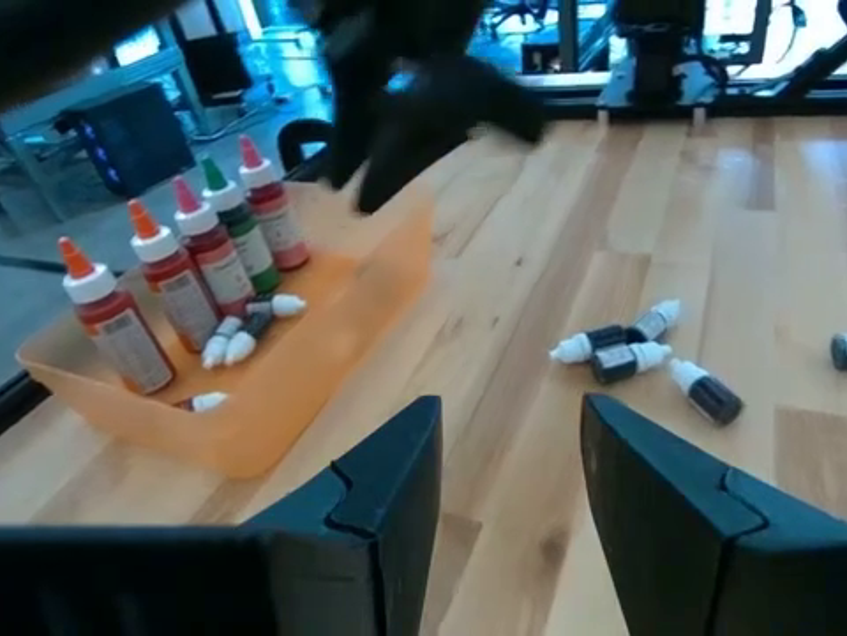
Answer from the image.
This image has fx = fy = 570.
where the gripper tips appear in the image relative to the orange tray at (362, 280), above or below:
below
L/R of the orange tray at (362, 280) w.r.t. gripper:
left
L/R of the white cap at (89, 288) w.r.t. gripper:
left
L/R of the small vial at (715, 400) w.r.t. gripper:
right
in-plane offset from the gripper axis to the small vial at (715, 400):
right: 12.6 centimeters / down: 8.8 centimeters
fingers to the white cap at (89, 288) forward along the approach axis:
24.8 centimeters
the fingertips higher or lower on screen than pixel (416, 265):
lower
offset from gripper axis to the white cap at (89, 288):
left: 24.8 centimeters / down: 4.6 centimeters
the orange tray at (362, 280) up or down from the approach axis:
down
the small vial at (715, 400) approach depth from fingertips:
17.9 centimeters
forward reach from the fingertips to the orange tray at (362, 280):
27.5 centimeters
